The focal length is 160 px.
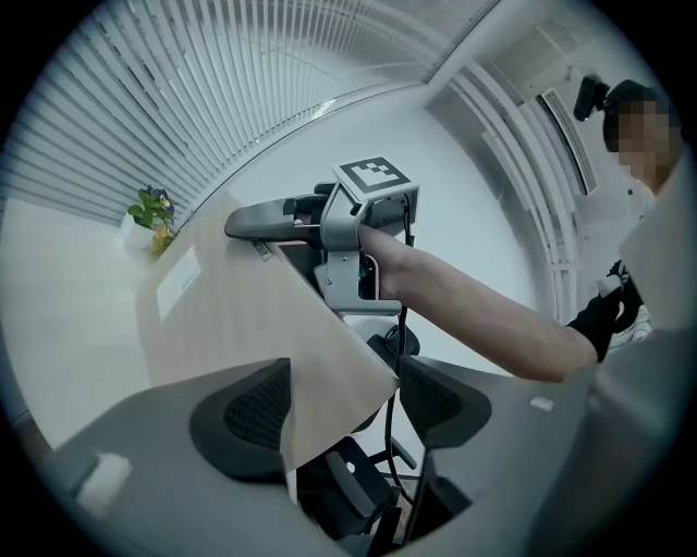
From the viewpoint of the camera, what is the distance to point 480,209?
1.05m

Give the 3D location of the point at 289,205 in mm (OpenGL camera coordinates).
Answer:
(-52, 63, -133)

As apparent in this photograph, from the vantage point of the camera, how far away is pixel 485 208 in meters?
1.07

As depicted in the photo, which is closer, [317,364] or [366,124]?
[317,364]

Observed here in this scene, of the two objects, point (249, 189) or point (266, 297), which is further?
point (249, 189)

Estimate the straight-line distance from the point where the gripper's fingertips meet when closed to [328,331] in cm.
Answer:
2.7

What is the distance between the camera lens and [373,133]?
2.650 feet

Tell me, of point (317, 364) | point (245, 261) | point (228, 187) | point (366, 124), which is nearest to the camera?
point (317, 364)

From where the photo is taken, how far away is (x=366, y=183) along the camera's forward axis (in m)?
0.13

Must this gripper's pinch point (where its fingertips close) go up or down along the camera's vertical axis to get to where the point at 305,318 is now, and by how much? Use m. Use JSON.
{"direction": "up", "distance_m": 0.023}

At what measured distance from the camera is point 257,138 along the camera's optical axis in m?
0.41

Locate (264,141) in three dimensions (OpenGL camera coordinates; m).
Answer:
(-0.292, 0.467, -0.434)

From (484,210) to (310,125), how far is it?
1378mm

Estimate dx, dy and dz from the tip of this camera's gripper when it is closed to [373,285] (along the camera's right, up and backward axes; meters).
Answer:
(0.012, 0.046, -0.027)

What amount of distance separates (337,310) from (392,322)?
0.82 metres

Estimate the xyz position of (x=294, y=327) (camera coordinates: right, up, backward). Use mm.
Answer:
(-40, -38, -116)

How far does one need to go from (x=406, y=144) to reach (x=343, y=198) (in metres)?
1.17

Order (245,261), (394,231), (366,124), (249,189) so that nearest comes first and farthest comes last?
(245,261) < (394,231) < (249,189) < (366,124)

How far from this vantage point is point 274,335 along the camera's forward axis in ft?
0.38

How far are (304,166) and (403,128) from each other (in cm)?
79.8

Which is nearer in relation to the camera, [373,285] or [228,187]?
[373,285]

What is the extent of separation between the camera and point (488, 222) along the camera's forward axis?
3.530 feet

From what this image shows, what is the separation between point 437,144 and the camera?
0.96 metres

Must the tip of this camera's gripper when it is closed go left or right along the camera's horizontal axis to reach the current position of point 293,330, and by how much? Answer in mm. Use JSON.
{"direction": "left", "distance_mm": 49}

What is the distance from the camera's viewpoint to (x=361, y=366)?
0.10m

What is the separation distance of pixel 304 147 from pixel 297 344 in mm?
785

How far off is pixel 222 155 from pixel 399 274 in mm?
610
